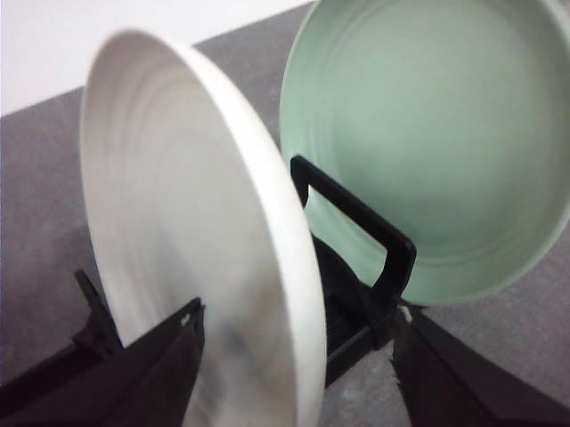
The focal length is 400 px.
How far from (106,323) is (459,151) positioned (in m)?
0.231

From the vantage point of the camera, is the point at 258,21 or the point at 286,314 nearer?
the point at 286,314

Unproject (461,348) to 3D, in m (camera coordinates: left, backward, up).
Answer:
(-0.038, -0.095, -0.032)

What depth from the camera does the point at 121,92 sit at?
197 millimetres

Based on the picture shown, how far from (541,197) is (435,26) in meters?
0.110

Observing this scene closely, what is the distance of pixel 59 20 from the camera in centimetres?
45.8

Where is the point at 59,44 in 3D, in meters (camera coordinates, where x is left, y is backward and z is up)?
(0.277, -0.473, 0.196)

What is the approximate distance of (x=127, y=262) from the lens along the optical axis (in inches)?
9.88

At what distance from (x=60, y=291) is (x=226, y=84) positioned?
0.262 m

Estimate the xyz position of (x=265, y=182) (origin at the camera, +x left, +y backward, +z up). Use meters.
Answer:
(0.008, -0.102, 0.008)

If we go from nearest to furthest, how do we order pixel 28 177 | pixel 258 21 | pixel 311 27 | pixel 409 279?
pixel 409 279
pixel 311 27
pixel 28 177
pixel 258 21

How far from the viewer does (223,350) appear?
0.619ft

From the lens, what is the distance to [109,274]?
253mm

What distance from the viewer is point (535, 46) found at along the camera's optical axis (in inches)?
7.24

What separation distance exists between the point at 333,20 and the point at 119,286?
0.217 m

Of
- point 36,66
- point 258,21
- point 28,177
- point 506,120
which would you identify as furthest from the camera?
point 258,21

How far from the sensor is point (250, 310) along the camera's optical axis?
0.170 m

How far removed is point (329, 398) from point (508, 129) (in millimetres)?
180

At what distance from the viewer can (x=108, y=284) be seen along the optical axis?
252 mm

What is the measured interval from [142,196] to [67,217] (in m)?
0.168

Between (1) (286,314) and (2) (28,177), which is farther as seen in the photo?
(2) (28,177)

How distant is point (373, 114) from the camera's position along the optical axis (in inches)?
10.72

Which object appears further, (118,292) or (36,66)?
(36,66)
